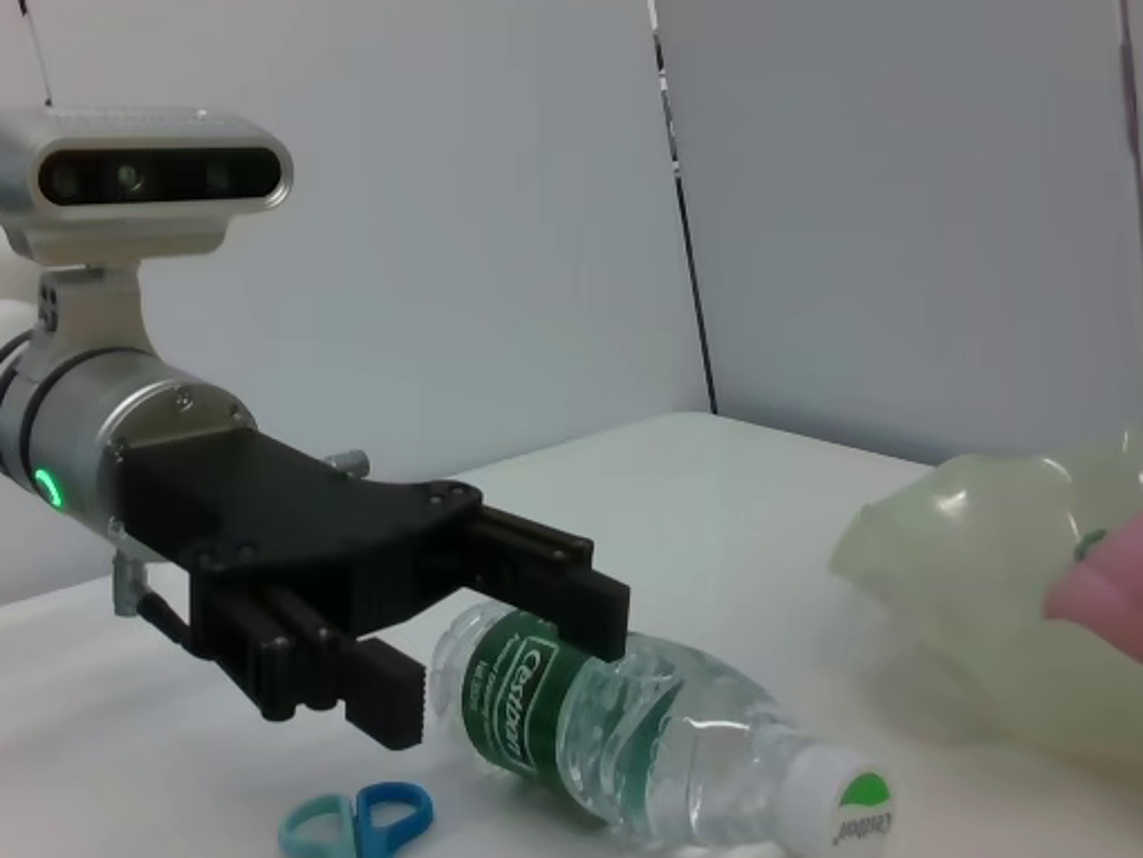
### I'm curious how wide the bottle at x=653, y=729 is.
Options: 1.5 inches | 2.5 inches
2.5 inches

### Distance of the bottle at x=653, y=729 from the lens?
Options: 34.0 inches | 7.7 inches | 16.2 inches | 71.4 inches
16.2 inches

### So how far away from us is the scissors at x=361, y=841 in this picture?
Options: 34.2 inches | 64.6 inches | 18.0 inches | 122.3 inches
18.0 inches

